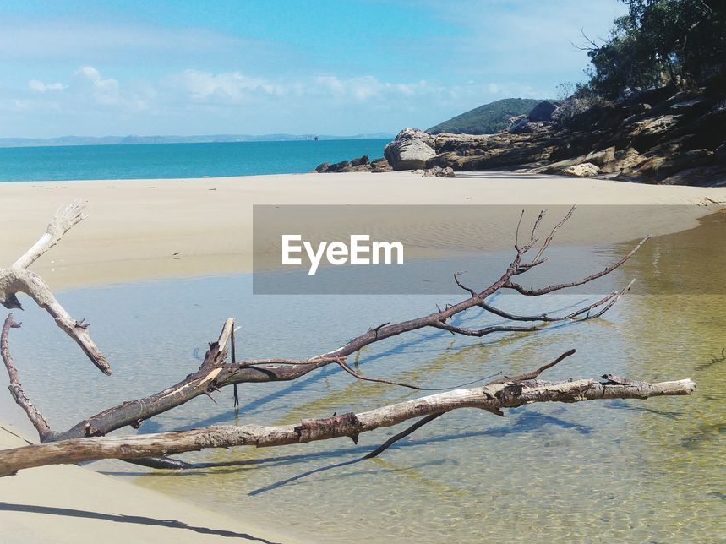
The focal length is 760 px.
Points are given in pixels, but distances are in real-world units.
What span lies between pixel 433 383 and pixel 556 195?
1828cm

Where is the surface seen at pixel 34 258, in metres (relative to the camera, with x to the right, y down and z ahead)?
(-2.49, -0.10, 5.96)

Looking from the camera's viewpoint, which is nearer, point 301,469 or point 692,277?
point 301,469

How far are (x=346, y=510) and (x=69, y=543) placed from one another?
186 centimetres

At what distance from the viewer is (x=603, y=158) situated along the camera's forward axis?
32.2 m

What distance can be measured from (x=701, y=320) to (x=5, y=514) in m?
8.22

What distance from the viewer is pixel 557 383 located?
4240 mm

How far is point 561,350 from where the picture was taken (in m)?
8.60

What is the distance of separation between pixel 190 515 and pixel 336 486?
1.11 meters

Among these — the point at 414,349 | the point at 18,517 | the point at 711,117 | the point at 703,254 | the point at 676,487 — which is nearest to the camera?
the point at 18,517

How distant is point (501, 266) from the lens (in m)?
14.0

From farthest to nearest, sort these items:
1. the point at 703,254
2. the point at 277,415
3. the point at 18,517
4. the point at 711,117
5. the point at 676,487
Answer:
the point at 711,117
the point at 703,254
the point at 277,415
the point at 676,487
the point at 18,517

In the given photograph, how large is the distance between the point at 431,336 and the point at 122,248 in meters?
8.60

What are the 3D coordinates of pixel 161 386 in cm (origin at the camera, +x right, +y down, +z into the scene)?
(-193, 110, 754)

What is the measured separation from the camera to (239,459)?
5846mm

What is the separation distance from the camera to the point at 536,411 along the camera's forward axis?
665 cm

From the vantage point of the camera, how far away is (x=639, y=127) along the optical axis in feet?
106

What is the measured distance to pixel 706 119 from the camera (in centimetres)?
2801

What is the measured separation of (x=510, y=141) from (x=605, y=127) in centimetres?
824

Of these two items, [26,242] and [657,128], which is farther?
[657,128]

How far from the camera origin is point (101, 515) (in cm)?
414

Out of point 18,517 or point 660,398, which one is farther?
point 660,398

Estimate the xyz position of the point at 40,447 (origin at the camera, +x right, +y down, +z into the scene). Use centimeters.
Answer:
(-152, 83, 375)
